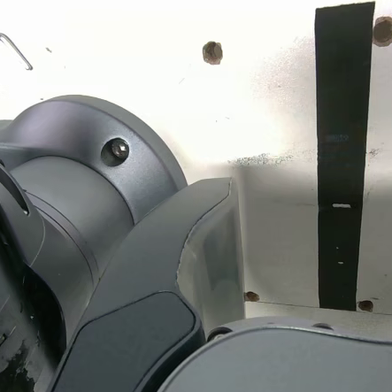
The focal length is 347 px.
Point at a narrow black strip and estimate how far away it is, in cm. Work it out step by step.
Position in the image: (341, 159)
Opposite edges: (317, 154), (365, 157)
Apparent size = √((365 − 317)² + (157 − 154)²) = 48 px
Physical size ≈ 2.0 cm
Depth = focal length × physical size / apparent size = 347 × 2.0 / 48 = 14.5 cm
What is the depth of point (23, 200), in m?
0.11
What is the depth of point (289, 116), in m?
0.14
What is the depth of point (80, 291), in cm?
13.1
